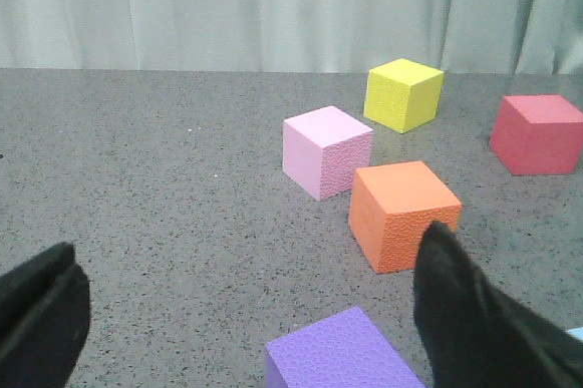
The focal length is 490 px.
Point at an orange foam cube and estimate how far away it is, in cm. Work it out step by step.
Location: (396, 198)
Edge pixels: (358, 242), (433, 174)
Size in the image = sqrt((433 - 358)^2 + (242 - 174)^2) = 101 px
Real size ≈ 8.0 cm
Depth = focal length * real size / size in the image = 490 * 8.0 / 101 = 38.8 cm
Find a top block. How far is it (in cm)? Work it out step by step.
Location: (402, 87)
Edge pixels: (367, 88), (438, 103)
Size in the image = sqrt((438 - 367)^2 + (103 - 88)^2) = 73 px
Real size ≈ 8.5 cm
Depth = focal length * real size / size in the image = 490 * 8.5 / 73 = 57.1 cm
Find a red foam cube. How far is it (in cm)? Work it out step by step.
Location: (539, 129)
Edge pixels: (536, 95), (538, 174)
Size in the image = sqrt((538 - 536)^2 + (174 - 95)^2) = 79 px
Real size ≈ 8.0 cm
Depth = focal length * real size / size in the image = 490 * 8.0 / 79 = 49.6 cm
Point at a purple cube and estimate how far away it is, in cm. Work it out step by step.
Location: (338, 383)
Edge pixels: (266, 372), (411, 372)
Size in the image = 411 - 266 = 145 px
Real size ≈ 7.5 cm
Depth = focal length * real size / size in the image = 490 * 7.5 / 145 = 25.3 cm
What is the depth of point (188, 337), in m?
0.33
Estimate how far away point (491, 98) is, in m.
0.65
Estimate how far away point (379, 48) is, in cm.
70.8
